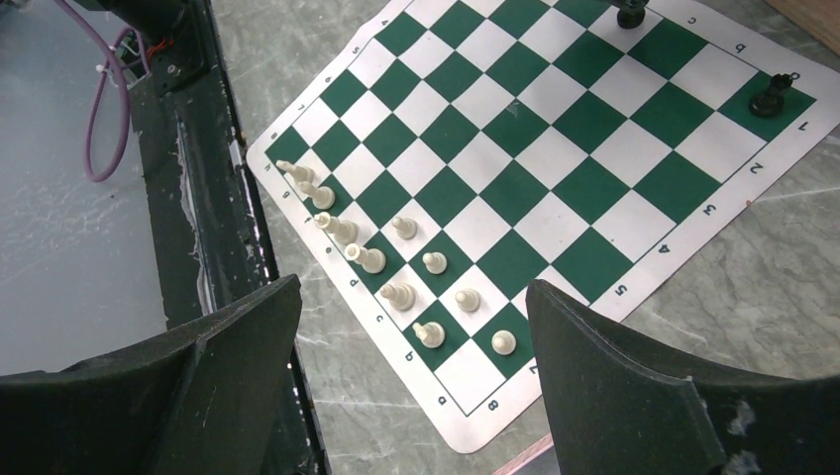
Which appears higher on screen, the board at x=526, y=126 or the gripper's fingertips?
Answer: the board at x=526, y=126
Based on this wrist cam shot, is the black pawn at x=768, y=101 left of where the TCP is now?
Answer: no
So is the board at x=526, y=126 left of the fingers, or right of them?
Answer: right
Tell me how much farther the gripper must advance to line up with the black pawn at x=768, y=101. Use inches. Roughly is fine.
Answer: 6 inches
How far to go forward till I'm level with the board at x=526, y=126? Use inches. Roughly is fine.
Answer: 7 inches
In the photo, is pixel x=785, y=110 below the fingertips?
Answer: no
